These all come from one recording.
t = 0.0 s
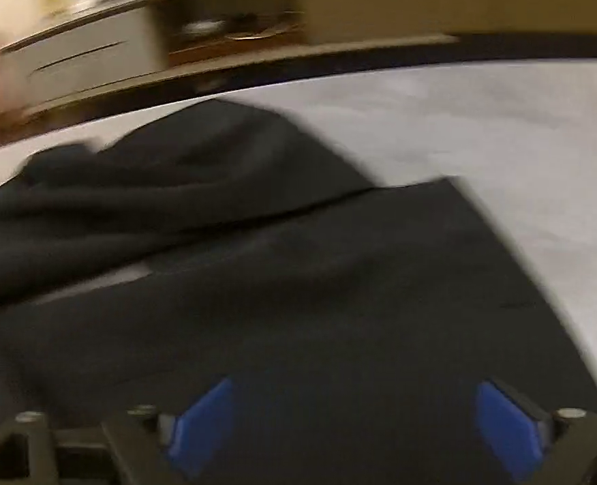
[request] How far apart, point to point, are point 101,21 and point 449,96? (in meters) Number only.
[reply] 1.48
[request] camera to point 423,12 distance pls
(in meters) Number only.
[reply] 1.41
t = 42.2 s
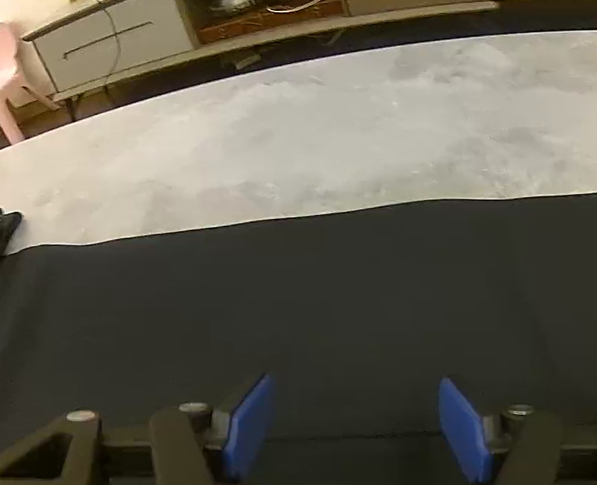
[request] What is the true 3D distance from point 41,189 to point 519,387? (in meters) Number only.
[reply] 0.46
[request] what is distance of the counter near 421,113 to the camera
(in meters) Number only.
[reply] 0.37
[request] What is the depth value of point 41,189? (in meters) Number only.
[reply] 0.47
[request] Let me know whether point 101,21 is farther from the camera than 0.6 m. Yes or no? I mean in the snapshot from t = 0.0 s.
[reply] yes
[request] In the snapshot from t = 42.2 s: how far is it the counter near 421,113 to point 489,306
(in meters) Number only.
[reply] 0.20
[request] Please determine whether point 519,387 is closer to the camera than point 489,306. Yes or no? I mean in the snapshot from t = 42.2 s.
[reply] yes
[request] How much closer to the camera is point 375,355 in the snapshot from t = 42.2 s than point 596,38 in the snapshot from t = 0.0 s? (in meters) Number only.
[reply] 1.16
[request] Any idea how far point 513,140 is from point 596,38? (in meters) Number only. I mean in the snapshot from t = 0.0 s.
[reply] 1.39
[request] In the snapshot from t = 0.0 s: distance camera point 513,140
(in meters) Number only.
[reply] 0.40
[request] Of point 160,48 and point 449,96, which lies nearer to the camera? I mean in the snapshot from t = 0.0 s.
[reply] point 449,96
